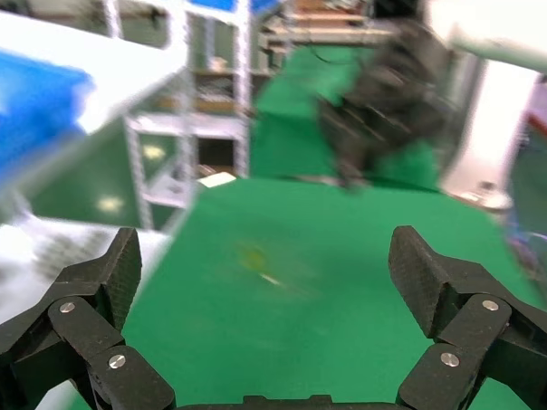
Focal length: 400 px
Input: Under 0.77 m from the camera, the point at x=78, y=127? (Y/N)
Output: Y.
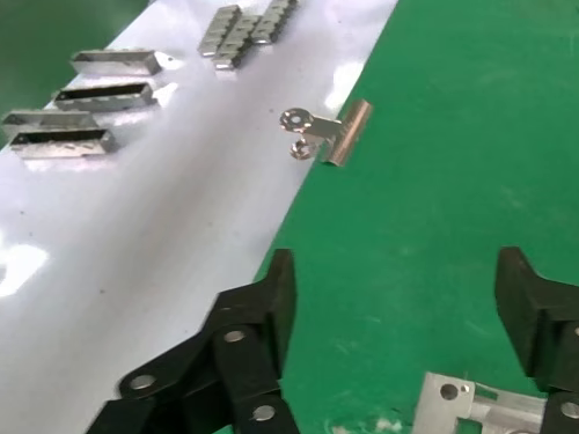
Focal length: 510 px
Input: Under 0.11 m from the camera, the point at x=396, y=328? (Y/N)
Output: N.
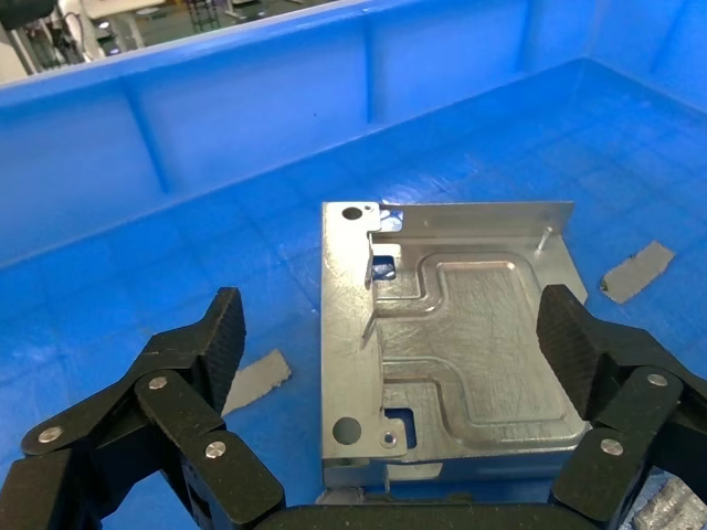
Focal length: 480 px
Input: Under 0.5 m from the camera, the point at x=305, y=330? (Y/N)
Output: Y.
